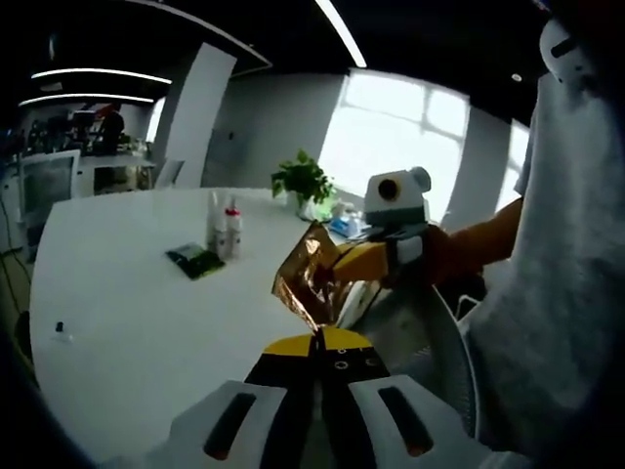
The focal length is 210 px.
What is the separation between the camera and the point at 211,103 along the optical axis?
2314 mm

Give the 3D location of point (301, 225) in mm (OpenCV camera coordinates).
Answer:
(-76, -46, 1051)

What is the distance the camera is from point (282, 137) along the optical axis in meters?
2.803

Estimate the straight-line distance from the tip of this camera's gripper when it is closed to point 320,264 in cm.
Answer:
3.3

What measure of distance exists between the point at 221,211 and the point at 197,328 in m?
0.310

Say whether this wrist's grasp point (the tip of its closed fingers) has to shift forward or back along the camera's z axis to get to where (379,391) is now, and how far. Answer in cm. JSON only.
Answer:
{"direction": "back", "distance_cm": 6.9}

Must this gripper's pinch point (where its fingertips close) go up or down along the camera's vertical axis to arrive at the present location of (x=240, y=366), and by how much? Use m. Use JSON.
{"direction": "down", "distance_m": 0.151}

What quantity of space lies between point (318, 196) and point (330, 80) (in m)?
2.293

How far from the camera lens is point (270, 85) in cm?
275.5

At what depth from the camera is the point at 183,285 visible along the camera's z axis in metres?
0.370

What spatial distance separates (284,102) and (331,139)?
3.410 ft

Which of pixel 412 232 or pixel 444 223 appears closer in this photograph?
pixel 412 232

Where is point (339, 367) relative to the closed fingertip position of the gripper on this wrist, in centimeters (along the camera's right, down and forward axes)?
(1.2, 0.4, -5.2)

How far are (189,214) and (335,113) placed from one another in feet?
8.089

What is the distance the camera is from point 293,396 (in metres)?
0.057

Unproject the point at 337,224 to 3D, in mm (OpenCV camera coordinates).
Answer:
(111, -53, 1084)

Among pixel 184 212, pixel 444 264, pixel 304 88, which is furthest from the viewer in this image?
pixel 304 88

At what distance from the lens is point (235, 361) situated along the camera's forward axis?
0.856ft

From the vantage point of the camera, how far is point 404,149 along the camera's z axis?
2232mm

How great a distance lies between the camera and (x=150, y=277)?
1.129 feet

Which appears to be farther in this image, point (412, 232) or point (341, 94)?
point (341, 94)

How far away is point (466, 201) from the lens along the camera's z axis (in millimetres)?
1994

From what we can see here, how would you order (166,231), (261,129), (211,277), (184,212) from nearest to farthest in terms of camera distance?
(211,277), (166,231), (184,212), (261,129)

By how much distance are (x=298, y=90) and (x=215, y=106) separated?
4.209 ft

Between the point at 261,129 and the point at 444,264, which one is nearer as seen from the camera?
the point at 444,264

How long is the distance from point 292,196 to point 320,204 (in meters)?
0.213

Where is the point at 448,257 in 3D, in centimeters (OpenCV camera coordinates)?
(17.2, 3.0, 23.0)
